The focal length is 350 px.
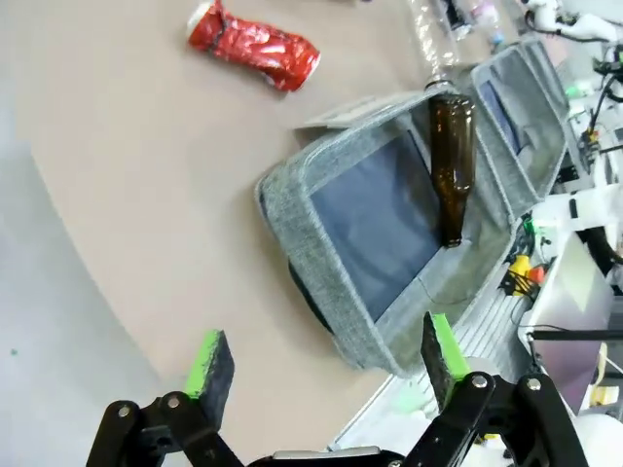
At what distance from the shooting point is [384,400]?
0.539m

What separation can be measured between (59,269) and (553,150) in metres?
1.132

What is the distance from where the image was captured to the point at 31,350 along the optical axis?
2.094 feet

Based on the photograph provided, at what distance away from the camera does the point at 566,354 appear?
73.4cm

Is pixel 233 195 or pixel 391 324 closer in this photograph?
pixel 233 195

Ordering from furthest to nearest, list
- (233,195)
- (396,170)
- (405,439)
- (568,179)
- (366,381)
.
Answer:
(568,179)
(405,439)
(396,170)
(366,381)
(233,195)

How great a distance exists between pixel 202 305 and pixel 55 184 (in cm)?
15.8

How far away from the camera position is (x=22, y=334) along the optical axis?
63.2cm

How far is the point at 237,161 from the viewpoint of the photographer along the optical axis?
0.310 m

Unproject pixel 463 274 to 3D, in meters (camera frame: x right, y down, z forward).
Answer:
(0.197, 0.047, 0.428)

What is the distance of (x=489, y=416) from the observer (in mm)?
87

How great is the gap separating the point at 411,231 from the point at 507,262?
54.8cm

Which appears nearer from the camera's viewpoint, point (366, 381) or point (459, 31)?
point (366, 381)

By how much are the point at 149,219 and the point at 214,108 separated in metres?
0.118

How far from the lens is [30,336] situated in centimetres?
64.3

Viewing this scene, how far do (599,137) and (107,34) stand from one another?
286.7 centimetres

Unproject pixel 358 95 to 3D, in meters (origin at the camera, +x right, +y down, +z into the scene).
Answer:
(0.057, -0.173, 0.403)

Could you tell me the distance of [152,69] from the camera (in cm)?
27.1

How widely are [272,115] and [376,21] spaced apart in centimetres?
25.7

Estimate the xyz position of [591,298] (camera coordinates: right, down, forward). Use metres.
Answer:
(1.006, 0.214, 0.978)

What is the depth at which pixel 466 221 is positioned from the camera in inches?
18.37

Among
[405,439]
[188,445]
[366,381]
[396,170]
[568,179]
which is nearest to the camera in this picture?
[188,445]

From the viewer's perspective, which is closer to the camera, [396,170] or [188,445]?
[188,445]
